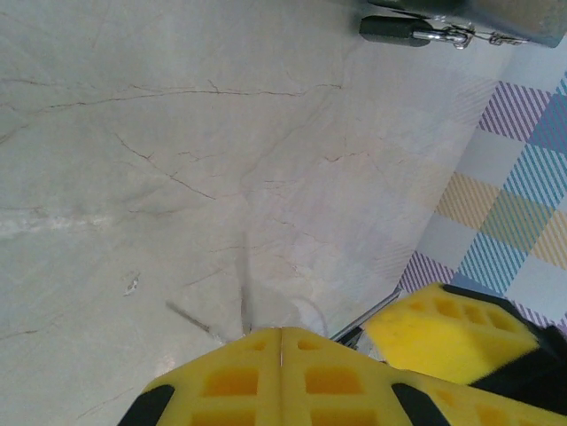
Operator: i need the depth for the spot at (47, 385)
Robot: 143 millimeters
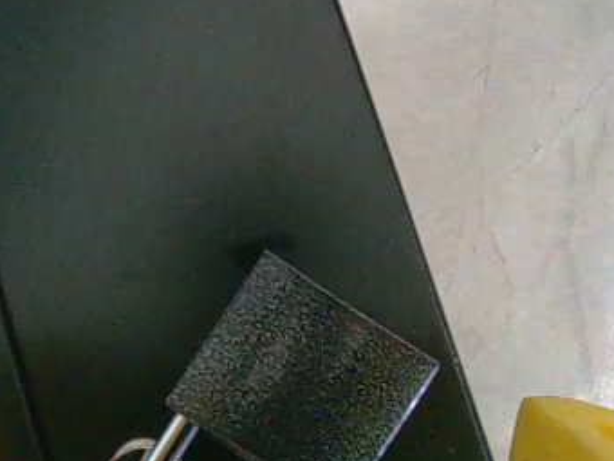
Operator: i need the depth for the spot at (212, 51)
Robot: 117 millimeters
